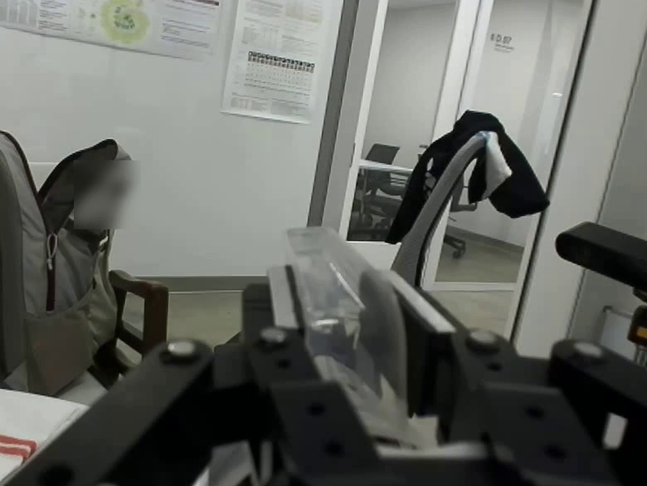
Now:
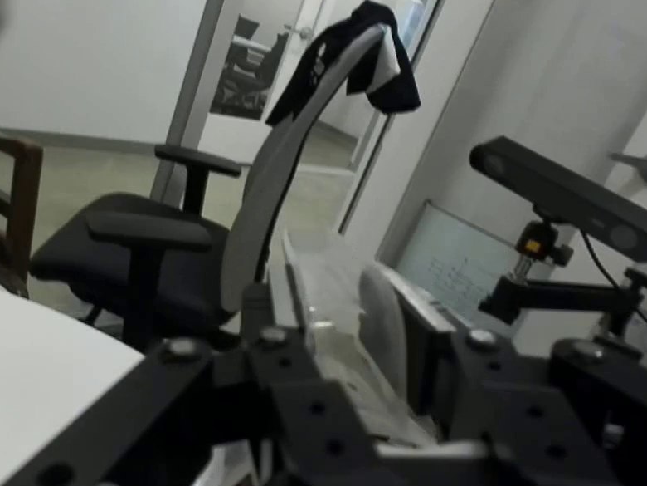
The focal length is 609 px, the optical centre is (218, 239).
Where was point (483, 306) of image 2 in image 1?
hidden
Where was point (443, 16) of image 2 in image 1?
[577, 111]
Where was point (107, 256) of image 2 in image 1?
hidden
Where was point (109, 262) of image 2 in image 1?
hidden
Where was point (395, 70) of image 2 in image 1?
[506, 172]
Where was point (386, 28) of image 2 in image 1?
[490, 134]
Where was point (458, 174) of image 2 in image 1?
hidden
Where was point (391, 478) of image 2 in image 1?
on the gripper
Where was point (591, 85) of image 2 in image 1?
out of view
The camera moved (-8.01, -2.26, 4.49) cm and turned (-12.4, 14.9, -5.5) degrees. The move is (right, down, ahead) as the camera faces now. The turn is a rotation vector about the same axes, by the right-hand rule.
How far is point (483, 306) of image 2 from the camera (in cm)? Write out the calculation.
In image 1: hidden, so can't triangulate
Depth ≈ 63.0 cm
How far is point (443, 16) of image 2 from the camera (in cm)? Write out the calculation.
In image 1: (577, 111)
Lens distortion: small
Corrected for the turn = (577, 111) rotated by (12.4, -14.9, 5.5) degrees = (419, 15)
Shift in x = 419 - 443 = -24 px
Pixels from centre = 419 - 218 = 201 px
Depth = (focal length × move right - pixels from centre × move ahead) / shift = (609 × (-8.01) - 201 × 4.49) / (-24) = (-4878.09 - 902.49) / (-24) = -5780.58 / (-24) = 240.9 cm
